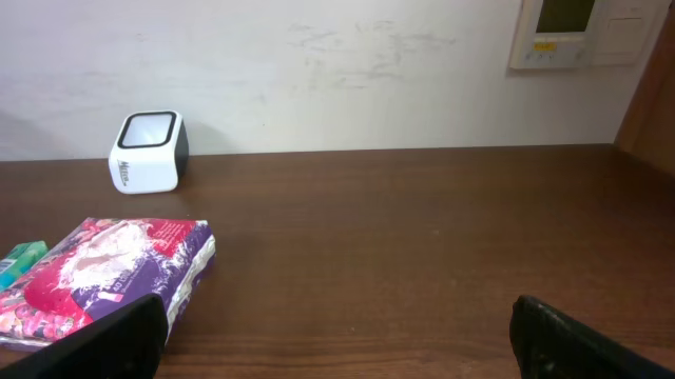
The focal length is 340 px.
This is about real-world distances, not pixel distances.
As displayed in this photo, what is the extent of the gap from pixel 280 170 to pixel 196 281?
10.56 inches

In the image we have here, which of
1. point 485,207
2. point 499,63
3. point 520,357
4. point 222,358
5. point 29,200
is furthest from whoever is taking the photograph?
point 499,63

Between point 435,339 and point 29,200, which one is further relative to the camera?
point 29,200

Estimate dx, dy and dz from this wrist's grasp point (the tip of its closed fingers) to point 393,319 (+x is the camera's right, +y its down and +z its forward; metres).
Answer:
(0.052, 0.081, 0.205)

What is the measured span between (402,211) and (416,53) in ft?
0.903

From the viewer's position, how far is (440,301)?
316 mm

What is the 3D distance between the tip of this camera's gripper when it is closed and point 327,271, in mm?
266

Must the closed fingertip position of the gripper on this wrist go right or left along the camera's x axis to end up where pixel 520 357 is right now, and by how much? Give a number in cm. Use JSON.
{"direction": "right", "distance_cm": 4.9}

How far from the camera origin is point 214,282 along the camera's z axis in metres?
0.342

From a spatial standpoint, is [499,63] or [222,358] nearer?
[222,358]

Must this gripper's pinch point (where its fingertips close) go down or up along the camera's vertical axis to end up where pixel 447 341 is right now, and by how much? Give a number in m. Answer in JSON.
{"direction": "down", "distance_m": 0.091}

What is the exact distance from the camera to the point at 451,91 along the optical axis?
0.591 metres

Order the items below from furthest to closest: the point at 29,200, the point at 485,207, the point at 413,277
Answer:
1. the point at 29,200
2. the point at 485,207
3. the point at 413,277

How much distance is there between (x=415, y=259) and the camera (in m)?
0.369

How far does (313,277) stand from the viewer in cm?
34.8

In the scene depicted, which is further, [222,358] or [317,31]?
[317,31]

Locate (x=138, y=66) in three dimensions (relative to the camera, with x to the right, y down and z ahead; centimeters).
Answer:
(-31.5, -19.6, 54.6)

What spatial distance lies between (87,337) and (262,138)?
0.567 meters

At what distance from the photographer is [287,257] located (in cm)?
37.5

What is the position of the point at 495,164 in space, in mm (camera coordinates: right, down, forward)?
(272, -40, 577)

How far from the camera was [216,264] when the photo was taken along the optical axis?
36.6 centimetres

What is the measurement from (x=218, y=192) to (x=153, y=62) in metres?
0.243

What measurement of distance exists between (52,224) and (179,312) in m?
0.276

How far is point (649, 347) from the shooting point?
27.3cm

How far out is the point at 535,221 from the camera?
429mm

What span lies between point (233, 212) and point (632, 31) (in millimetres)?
691

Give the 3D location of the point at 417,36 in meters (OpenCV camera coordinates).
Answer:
(0.132, -0.243, 0.544)
